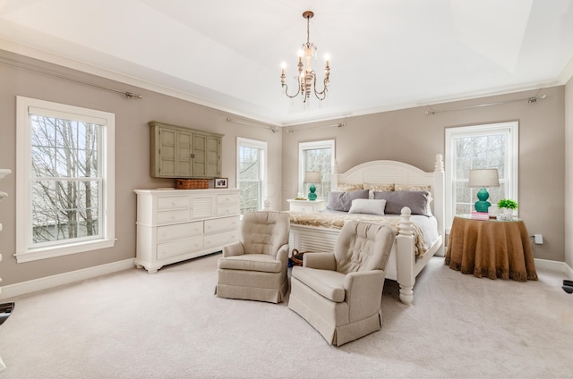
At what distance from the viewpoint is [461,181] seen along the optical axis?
15.1 ft

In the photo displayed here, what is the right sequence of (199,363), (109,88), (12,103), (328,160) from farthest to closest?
(328,160) → (109,88) → (12,103) → (199,363)

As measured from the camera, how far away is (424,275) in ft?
12.1

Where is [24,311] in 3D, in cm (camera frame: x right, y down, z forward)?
(-248, 116, 260)

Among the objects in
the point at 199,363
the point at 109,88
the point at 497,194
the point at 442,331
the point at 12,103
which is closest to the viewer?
the point at 199,363

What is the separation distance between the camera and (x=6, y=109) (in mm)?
2879

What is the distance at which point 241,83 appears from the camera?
4.36m

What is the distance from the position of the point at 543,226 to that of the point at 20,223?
6694 mm

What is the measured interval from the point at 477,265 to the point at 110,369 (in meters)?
4.09

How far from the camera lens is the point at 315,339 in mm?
2189

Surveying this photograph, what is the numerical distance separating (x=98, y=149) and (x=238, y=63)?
87.7 inches

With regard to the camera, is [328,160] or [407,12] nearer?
[407,12]

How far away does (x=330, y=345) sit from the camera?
211 cm

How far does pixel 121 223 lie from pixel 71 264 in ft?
2.37

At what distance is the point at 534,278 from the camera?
11.2 feet

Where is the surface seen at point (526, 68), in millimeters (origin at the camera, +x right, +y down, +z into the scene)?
(3107, -1568, 3539)

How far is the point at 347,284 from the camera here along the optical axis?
218 centimetres

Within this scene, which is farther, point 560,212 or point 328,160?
point 328,160

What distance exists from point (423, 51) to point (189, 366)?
13.1 feet

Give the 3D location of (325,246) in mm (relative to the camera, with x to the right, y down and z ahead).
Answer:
(483, 705, 3395)

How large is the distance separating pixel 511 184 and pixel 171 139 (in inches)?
205

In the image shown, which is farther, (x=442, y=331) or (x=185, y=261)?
(x=185, y=261)

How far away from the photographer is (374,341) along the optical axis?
2.18 metres
